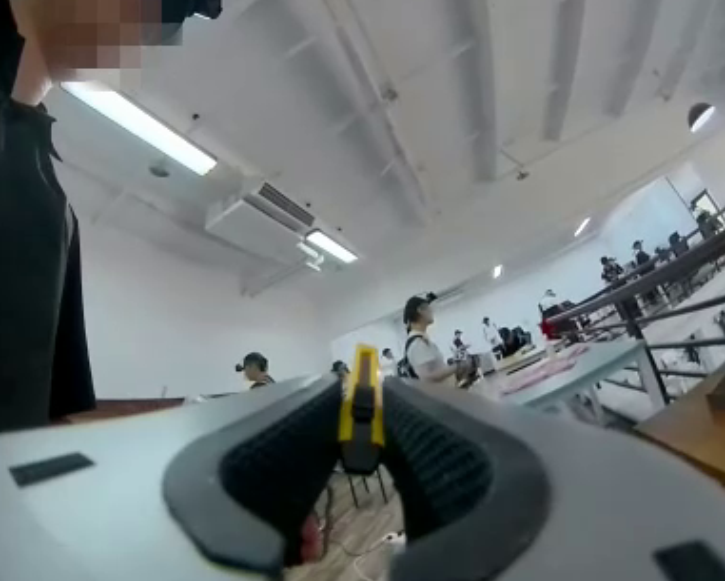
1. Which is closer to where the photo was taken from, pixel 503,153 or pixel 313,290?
pixel 503,153
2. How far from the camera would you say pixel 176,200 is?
2.65 meters
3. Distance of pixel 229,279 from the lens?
4.02 meters
